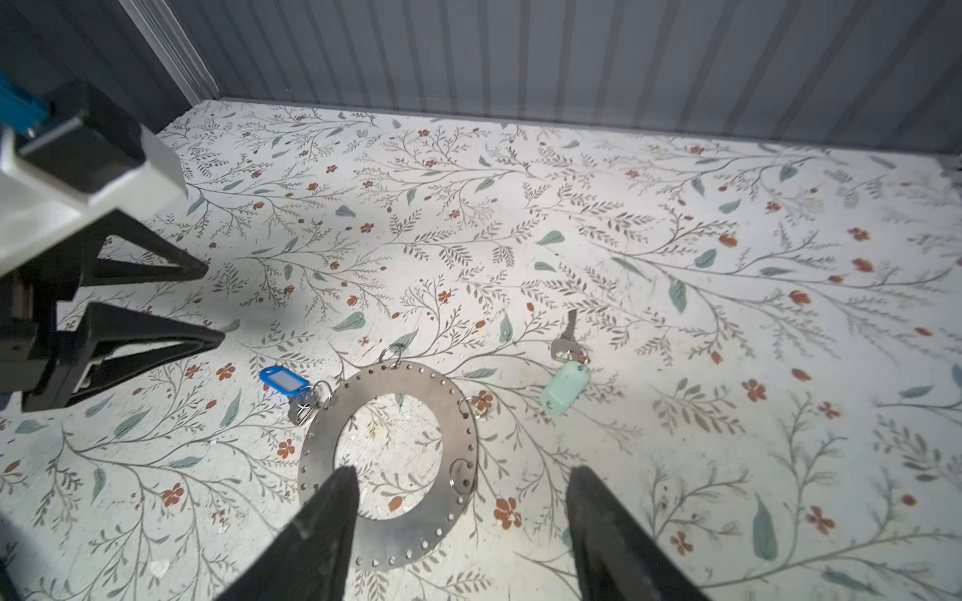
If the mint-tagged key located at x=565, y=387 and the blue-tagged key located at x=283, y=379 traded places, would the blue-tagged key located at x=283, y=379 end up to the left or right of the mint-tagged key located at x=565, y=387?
Right

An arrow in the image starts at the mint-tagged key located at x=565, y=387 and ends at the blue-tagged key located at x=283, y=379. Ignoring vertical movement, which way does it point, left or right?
Left

